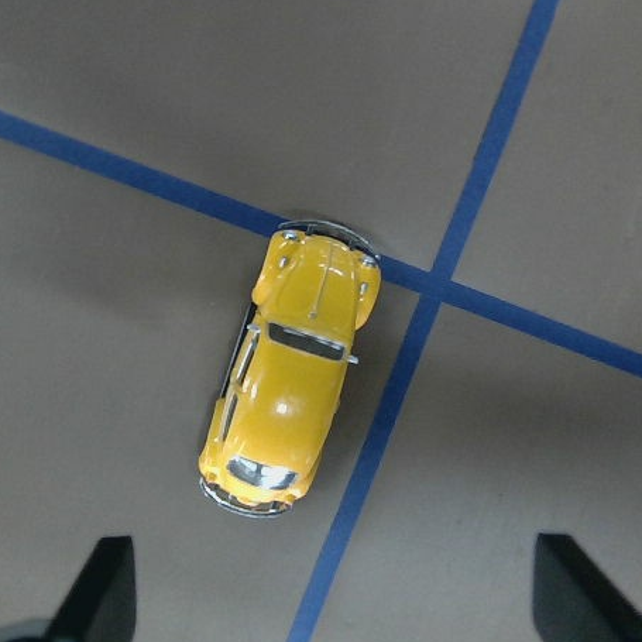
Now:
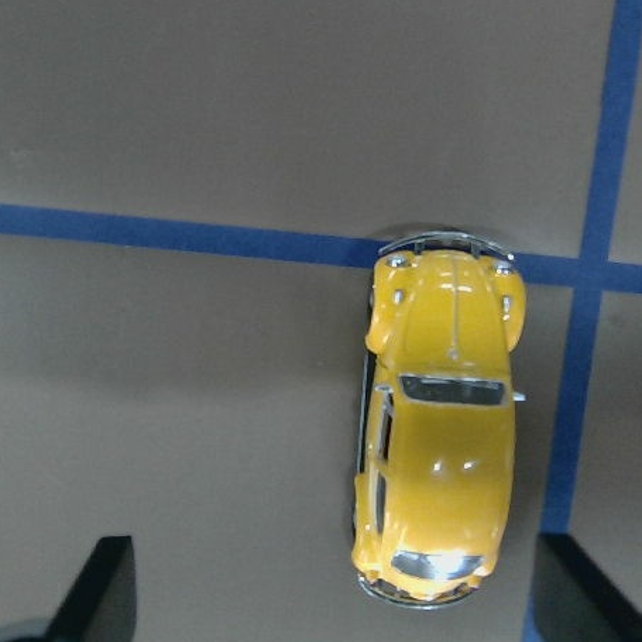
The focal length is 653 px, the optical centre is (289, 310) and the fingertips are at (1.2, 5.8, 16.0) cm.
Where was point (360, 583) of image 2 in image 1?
[200, 485]
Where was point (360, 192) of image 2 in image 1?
[276, 176]
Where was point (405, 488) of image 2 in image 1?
[251, 409]
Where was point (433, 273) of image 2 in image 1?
[315, 251]
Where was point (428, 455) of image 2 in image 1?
[274, 386]
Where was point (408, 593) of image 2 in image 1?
[236, 498]
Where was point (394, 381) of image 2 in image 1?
[263, 325]
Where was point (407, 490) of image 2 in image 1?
[252, 410]
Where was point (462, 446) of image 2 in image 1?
[302, 385]
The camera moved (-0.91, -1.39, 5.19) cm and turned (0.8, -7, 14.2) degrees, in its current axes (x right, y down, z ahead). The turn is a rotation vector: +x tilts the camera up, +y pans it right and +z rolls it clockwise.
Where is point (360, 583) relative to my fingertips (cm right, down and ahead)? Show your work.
In image 1: (200, 485)
Lens distortion: small
Without the rotation = (200, 485) rotated by (-0.8, 7, -14.2) degrees = (326, 500)
Disparity in y = 500 - 583 = -83 px
Pixels from centre = 500 - 310 = 190 px
Depth = (focal length × move down - pixels from centre × move ahead) / disparity = (653 × (-1.39) - 190 × 5.19) / (-83) = (-907.67 - 986.1) / (-83) = -1893.77 / (-83) = 22.8 cm
Right of the camera = (x - centre x) × depth / focal length = (360 - 289) × 22.8 / 653 = 2.5 cm
Down from the camera = (y - centre y) × depth / focal length = (583 - 310) × 22.8 / 653 = 9.5 cm
From the fingertips = (right, down, depth) - fingertips = (2.5, 9.5, 22.8) - (1.2, 5.8, 16.0) = (1.3, 3.7, 6.8) cm
Between the fingers? no
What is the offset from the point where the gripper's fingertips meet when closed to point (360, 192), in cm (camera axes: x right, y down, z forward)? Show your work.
In image 1: (276, 176)
Lens distortion: small
Without the rotation = (276, 176) rotated by (-0.8, 7, -14.2) degrees = (324, 183)
Disparity in x = 324 - 360 = -36 px
Pixels from centre = 324 - 289 = 35 px
Depth = (focal length × move right - pixels from centre × move ahead) / disparity = (653 × (-0.91) - 35 × 5.19) / (-36) = (-594.23 - 181.65) / (-36) = -775.88 / (-36) = 21.6 cm
Right of the camera = (x - centre x) × depth / focal length = (360 - 289) × 21.6 / 653 = 2.3 cm
Down from the camera = (y - centre y) × depth / focal length = (192 - 310) × 21.6 / 653 = -3.9 cm
From the fingertips = (right, down, depth) - fingertips = (2.3, -3.9, 21.6) - (1.2, 5.8, 16.0) = (1.1, -9.7, 5.6) cm
Between the fingers? no
